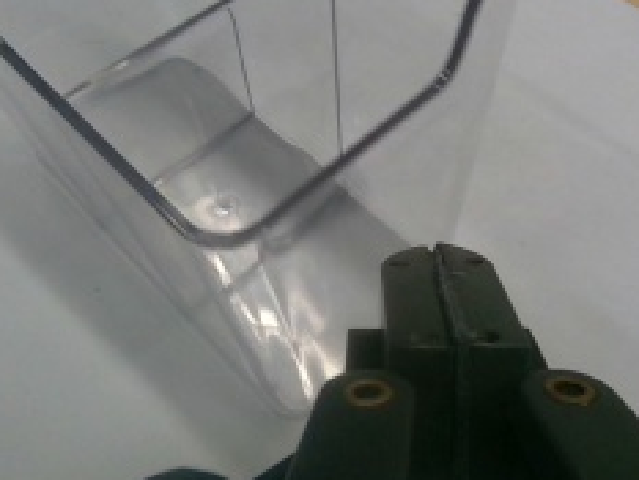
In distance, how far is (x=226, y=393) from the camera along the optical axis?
0.154 metres

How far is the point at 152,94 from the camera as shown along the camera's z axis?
21.3 centimetres

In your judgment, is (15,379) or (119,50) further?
(119,50)

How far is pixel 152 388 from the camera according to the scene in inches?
6.13

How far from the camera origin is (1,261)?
178 millimetres

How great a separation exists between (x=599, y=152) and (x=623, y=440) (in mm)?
148

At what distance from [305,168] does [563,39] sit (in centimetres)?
10.7

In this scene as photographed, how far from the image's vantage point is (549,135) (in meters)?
0.190

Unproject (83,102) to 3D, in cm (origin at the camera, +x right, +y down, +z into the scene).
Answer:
(-8.0, -4.7, 21.3)

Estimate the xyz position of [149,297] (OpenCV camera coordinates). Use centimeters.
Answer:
(-4.6, 1.6, 16.9)

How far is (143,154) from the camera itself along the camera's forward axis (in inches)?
7.87

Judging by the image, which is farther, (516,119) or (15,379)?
(516,119)

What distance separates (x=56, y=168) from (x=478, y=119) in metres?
0.136

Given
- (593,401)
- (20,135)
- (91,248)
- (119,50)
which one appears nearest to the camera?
(593,401)

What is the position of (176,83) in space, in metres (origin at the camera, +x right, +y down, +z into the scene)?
(-0.049, -0.054, 0.215)

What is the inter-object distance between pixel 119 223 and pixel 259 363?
0.062m

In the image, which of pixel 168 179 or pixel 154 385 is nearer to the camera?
pixel 154 385

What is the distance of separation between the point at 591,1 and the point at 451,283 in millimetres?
181

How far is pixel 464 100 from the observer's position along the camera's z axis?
20.0 cm

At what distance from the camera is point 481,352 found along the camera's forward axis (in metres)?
0.076

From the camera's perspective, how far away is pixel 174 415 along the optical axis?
5.97 inches

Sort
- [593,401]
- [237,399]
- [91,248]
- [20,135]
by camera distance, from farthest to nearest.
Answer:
1. [20,135]
2. [91,248]
3. [237,399]
4. [593,401]

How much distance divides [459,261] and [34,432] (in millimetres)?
114
